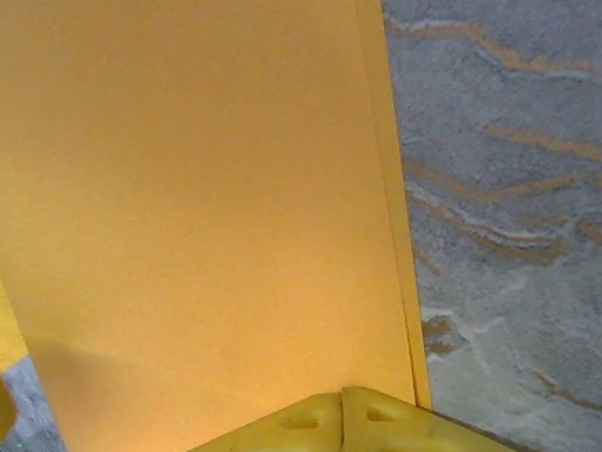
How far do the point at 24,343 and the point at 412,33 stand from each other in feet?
0.426

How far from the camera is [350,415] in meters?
0.080

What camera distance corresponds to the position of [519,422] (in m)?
0.070

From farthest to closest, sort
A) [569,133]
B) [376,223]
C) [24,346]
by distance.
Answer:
[24,346]
[376,223]
[569,133]

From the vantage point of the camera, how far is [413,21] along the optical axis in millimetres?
63

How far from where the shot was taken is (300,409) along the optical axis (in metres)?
0.084

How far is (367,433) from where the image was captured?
7.5 cm

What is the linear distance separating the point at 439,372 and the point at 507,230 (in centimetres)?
2.6

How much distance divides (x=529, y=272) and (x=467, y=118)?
0.020m

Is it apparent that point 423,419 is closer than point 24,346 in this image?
Yes

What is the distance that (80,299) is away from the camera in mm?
135

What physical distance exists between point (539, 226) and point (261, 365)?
6.2 cm

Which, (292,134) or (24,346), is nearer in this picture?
(292,134)

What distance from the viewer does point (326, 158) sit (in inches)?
3.03

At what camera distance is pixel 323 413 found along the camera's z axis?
0.081 meters

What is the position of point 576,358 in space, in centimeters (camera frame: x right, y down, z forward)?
(3.2, 1.6, 6.1)

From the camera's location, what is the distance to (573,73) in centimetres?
5.2

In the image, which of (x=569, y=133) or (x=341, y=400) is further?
(x=341, y=400)

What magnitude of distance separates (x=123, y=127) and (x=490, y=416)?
0.266 feet

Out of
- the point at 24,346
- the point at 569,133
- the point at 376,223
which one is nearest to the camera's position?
the point at 569,133

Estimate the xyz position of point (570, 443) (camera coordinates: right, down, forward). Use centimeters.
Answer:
(3.4, 2.7, 6.5)

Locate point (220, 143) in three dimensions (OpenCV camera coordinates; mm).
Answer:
(-13, -14, 90)

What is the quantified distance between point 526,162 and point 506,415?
0.035 meters
